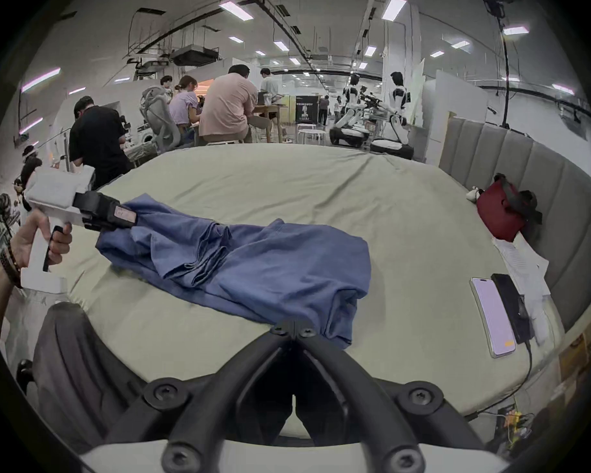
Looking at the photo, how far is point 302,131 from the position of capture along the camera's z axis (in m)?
1.870

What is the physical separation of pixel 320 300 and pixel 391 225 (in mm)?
278

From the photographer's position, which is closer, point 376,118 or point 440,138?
point 440,138

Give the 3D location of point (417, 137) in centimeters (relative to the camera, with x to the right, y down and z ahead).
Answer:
(222.9, -182.4, 256.0)

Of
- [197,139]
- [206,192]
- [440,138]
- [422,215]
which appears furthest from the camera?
[440,138]

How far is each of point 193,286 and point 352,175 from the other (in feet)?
1.786

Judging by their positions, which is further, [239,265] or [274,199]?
[274,199]

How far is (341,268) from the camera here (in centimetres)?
19.2

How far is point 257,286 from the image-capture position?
0.613 ft

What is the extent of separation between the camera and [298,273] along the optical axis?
0.184m

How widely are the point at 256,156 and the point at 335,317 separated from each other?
2.494 feet

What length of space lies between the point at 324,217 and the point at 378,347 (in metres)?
0.257

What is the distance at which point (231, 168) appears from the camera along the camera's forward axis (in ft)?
2.030

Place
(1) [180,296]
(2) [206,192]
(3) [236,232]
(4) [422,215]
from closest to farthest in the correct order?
1. (1) [180,296]
2. (3) [236,232]
3. (4) [422,215]
4. (2) [206,192]

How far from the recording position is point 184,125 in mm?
1442

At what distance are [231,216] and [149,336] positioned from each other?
0.267 m

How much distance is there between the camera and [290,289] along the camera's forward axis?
0.169 meters

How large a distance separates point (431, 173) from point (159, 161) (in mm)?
1574

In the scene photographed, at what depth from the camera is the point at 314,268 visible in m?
0.188

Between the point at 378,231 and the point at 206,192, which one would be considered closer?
the point at 378,231

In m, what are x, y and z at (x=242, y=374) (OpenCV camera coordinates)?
(-0.020, 0.052, 0.054)

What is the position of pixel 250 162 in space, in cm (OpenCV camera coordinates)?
(-17.9, -28.9, 67.4)

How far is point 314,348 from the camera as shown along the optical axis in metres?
0.070
